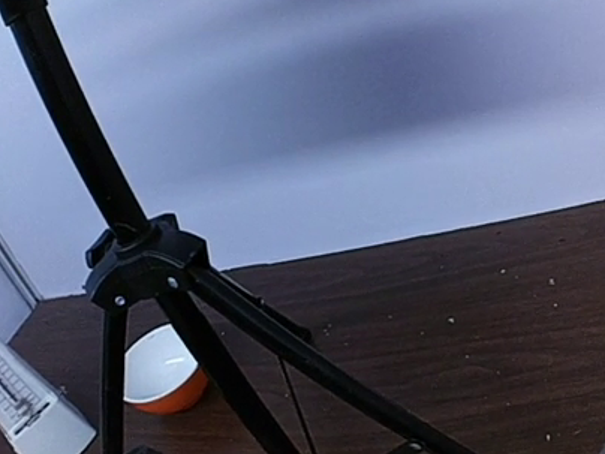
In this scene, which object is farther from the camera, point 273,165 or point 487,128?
point 273,165

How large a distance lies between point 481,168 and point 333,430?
0.345 meters

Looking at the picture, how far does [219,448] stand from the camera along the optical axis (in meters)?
0.462

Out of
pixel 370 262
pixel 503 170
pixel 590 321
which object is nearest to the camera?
pixel 590 321

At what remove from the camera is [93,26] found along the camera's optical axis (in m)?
0.598

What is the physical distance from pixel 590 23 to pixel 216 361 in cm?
49.1

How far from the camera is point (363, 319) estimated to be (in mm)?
546

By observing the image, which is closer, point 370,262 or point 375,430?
point 375,430

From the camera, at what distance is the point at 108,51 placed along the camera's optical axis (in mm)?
613

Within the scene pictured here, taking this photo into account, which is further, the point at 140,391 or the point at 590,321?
the point at 140,391

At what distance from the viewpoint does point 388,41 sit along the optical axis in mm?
524

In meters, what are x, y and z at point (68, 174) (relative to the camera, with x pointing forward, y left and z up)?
(0.747, 0.372, 0.078)

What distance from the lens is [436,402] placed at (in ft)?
1.368

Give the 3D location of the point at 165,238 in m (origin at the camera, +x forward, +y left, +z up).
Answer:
(0.241, 0.066, -0.006)

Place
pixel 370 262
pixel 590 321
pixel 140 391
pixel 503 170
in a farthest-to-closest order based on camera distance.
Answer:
pixel 370 262 → pixel 503 170 → pixel 140 391 → pixel 590 321

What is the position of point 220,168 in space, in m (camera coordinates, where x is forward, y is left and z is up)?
(0.665, 0.108, 0.076)

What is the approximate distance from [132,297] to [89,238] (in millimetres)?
635

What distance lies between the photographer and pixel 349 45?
0.537 meters

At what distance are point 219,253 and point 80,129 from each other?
536mm

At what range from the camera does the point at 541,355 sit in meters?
0.407

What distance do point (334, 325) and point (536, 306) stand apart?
0.718 feet

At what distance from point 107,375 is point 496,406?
1.011ft

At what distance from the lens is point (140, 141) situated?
674 millimetres
